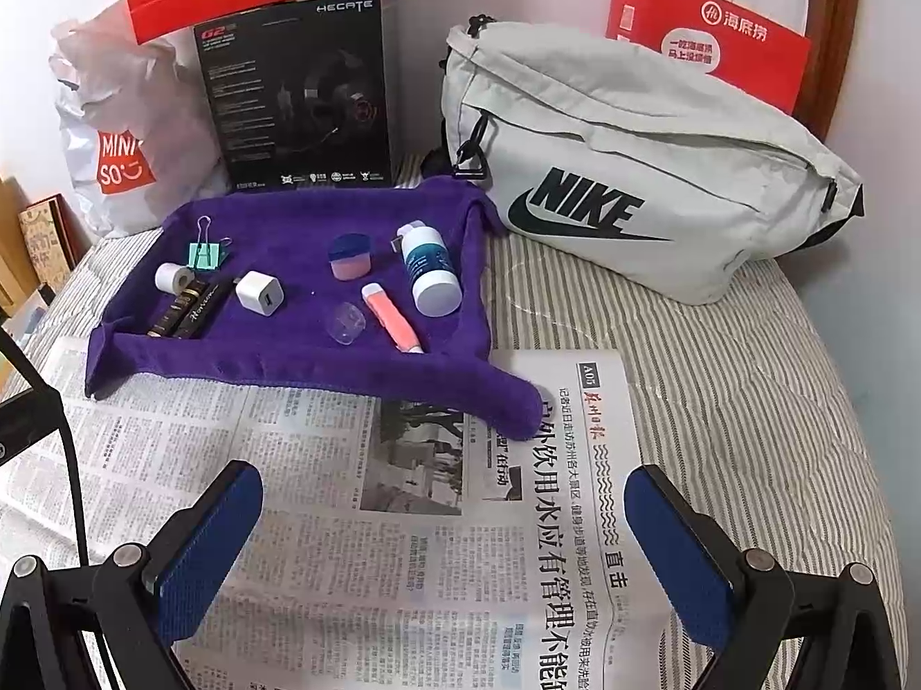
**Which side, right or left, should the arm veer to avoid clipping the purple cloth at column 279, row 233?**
Right

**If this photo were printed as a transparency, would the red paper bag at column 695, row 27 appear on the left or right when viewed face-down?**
Left

